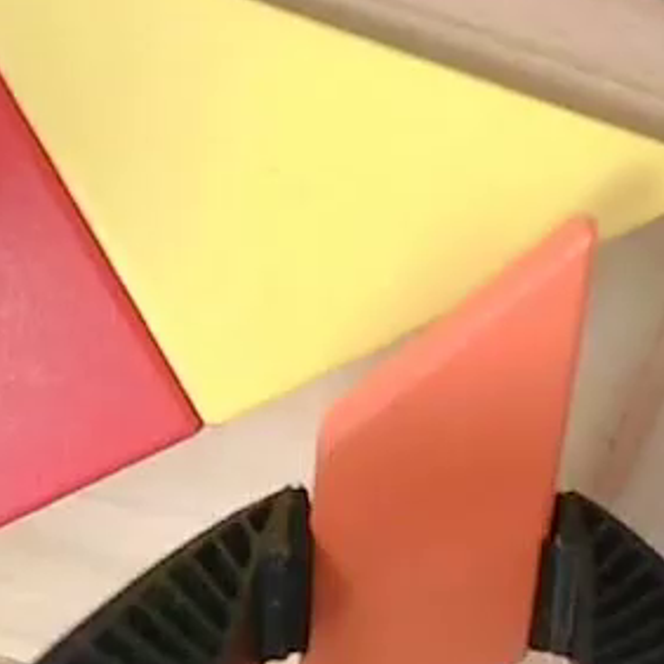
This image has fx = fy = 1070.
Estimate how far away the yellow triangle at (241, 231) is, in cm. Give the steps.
Physical size: about 4.8 cm
Endpoints: (186, 390), (316, 21)
Size in the image = sqrt((316 - 186)^2 + (390 - 21)^2) = 391 px
Depth = focal length * physical size / size in the image = 1070 * 4.8 / 391 = 13.1 cm
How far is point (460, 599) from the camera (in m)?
0.121
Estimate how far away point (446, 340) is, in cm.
11.1
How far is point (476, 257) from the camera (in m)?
0.129
